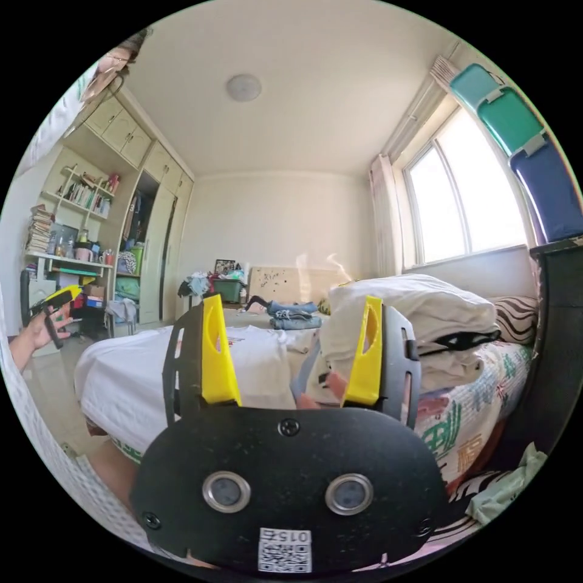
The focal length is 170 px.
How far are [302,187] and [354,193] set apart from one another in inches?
42.32

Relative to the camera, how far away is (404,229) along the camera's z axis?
82.19 inches

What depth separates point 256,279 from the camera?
304.1 centimetres

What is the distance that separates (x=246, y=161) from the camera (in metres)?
2.710

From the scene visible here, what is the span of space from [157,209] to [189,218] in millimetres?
855

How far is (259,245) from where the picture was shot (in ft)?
10.143

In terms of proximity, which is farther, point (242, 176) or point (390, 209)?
point (242, 176)

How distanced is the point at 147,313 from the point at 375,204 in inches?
175.92

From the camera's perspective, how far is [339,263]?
120.58 inches

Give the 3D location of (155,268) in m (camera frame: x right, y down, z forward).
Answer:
(-2.482, -0.495, 2.468)

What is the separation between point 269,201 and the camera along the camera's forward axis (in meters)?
3.046

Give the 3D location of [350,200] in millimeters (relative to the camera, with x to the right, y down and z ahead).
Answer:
(1142, -1897, 2991)

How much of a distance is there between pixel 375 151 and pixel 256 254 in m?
2.908

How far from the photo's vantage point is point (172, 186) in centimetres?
244.4

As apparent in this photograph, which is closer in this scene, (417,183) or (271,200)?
(417,183)

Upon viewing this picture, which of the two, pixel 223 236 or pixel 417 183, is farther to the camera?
pixel 223 236

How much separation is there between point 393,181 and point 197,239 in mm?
3756

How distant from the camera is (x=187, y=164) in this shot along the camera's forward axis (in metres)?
2.548

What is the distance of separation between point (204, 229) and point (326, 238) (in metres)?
2.443

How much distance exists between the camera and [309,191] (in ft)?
9.899

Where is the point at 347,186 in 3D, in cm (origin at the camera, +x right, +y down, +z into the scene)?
(109.7, -222.9, 298.2)
